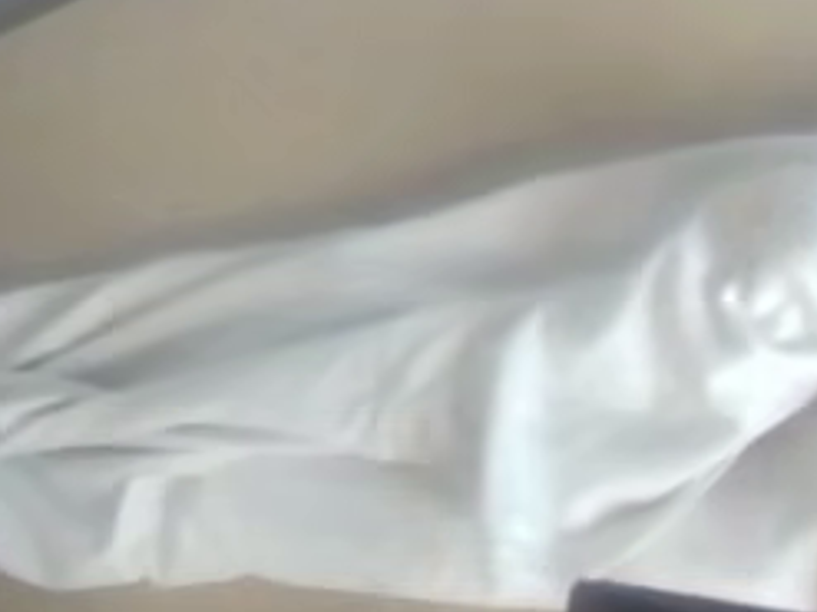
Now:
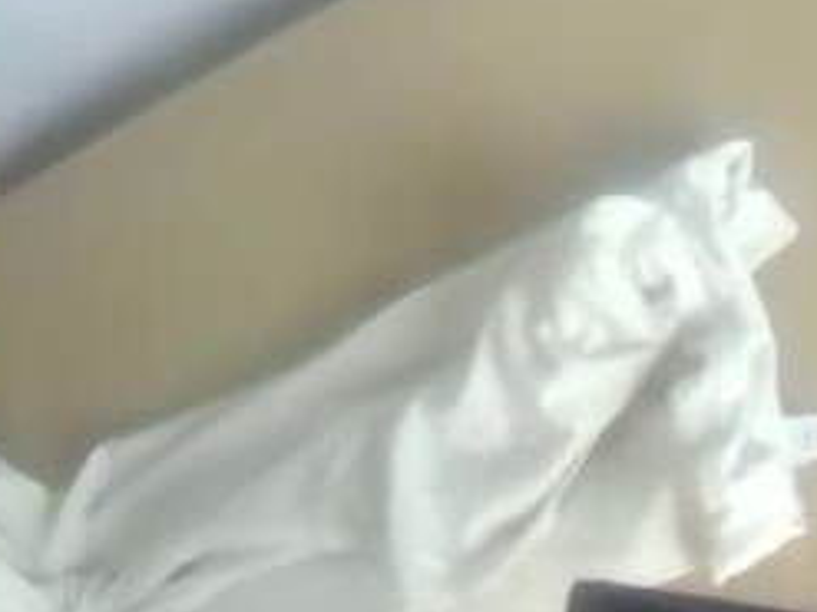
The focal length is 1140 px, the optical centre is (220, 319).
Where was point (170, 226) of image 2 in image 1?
[123, 118]
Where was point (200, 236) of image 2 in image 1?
[155, 133]
